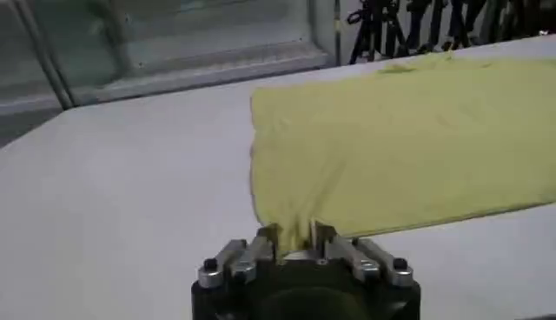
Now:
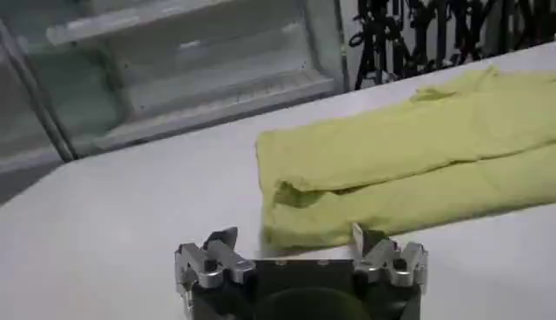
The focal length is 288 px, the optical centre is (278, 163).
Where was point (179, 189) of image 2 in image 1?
[175, 134]
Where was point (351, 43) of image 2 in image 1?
[349, 21]
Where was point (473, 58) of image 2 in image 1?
[463, 47]
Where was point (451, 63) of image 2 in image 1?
[442, 50]
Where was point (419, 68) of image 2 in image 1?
[410, 52]
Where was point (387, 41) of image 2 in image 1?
[383, 22]
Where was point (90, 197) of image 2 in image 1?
[98, 136]
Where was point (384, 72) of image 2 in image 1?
[377, 52]
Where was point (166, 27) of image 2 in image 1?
out of view
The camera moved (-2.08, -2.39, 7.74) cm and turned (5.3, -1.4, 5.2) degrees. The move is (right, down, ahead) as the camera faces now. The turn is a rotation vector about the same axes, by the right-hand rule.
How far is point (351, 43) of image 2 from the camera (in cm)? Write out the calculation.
Same point in image 1: (349, 21)
Lens distortion: small
Without the rotation = (349, 21) rotated by (-5.3, 1.4, -5.2) degrees = (342, 46)
Parallax in x = 342 - 351 = -9 px, too small to triangulate
Depth ≈ 130.1 cm
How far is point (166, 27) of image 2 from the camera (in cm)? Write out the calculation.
Same point in image 1: out of view, so can't triangulate
Depth ≈ 124.8 cm
